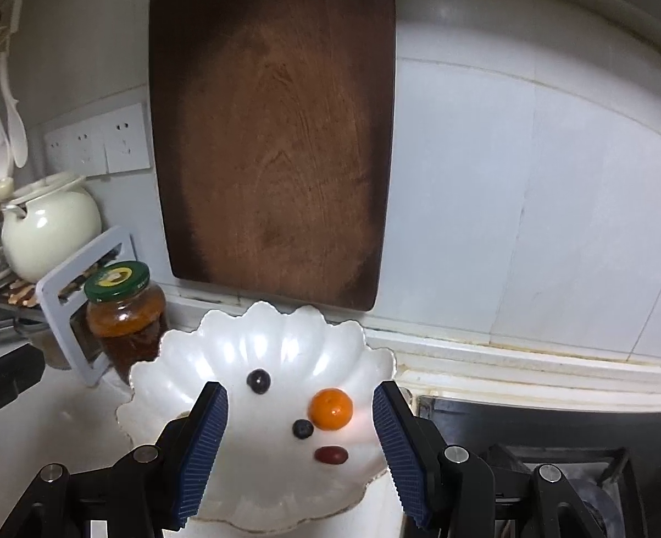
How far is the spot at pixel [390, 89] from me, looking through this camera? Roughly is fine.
Approx. 11 in
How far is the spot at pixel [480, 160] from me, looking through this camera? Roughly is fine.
Approx. 12 in
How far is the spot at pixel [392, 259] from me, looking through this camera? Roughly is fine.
Approx. 15 in
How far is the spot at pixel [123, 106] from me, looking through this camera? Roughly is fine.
Approx. 14 in
